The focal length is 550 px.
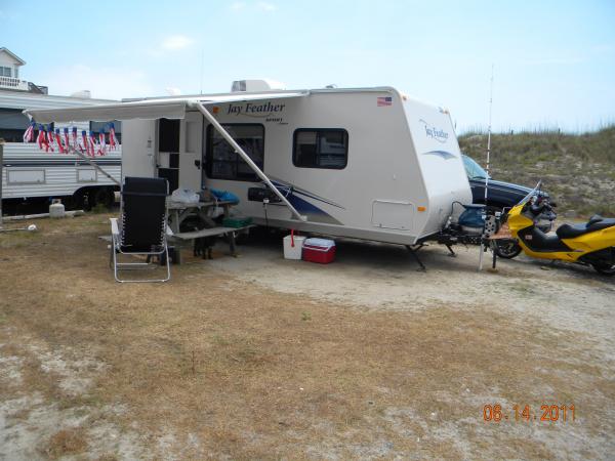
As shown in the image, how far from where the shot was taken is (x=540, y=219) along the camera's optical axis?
26.4 feet

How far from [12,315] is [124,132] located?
5840mm

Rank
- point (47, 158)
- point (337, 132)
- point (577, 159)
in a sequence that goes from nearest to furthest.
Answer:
1. point (337, 132)
2. point (47, 158)
3. point (577, 159)

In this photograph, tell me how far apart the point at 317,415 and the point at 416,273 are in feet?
14.6

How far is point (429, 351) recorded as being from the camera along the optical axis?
4520mm

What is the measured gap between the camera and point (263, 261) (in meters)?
7.81

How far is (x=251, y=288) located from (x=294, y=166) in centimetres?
249

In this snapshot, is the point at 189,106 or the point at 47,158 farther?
the point at 47,158

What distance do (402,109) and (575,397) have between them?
14.5ft

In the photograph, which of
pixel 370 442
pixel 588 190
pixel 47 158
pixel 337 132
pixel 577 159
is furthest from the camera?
pixel 577 159

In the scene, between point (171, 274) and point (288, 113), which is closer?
point (171, 274)

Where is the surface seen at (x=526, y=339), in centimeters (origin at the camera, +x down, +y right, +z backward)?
(98, 197, -493)

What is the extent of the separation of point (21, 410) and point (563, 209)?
14.3 metres

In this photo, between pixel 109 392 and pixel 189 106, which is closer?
pixel 109 392

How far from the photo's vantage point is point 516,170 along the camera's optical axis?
1891 centimetres

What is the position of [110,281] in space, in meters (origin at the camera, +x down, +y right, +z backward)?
(0.58, -2.24, -6.25)

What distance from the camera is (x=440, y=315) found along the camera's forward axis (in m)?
5.58

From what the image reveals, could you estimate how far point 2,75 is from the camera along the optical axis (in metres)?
30.2

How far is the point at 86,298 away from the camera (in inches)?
217

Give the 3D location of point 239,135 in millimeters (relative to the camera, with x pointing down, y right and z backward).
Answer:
(-1510, -1086, -8750)

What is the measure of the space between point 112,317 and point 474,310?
3614mm

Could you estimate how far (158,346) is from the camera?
4379 mm

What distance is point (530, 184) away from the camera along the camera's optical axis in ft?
54.7
